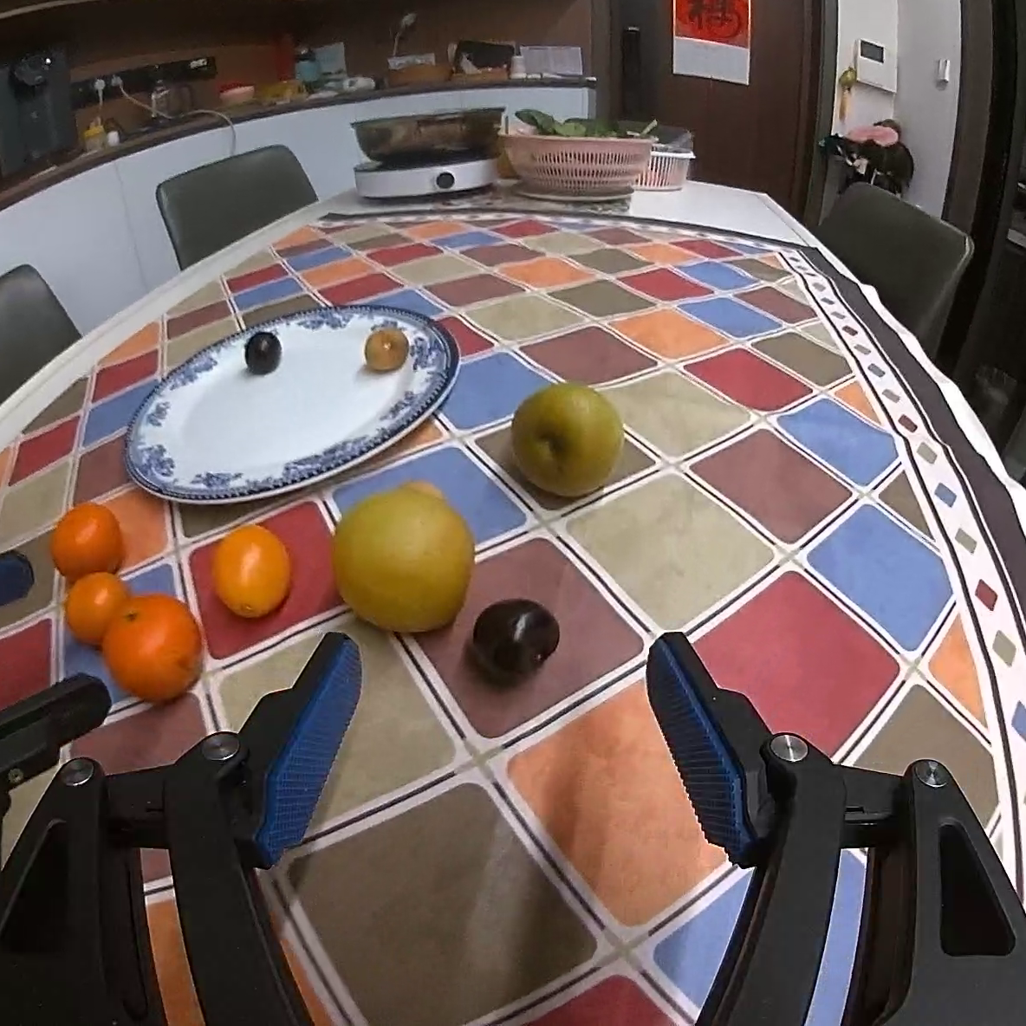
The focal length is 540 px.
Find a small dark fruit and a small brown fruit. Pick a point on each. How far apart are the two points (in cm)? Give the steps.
Small dark fruit: at (517, 633), depth ~ 16.2 cm
Small brown fruit: at (387, 347), depth ~ 31.1 cm
Gap across the image ~ 15.2 cm
Depth gap = 31.1 - 16.2 = 14.9 cm
Distance = sqrt(gap across the image**2 + depth gap**2) = sqrt(15.2**2 + 14.9**2) = 21.3 cm
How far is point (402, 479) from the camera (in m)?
0.252
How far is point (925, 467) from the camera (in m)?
0.250
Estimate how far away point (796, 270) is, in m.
0.501
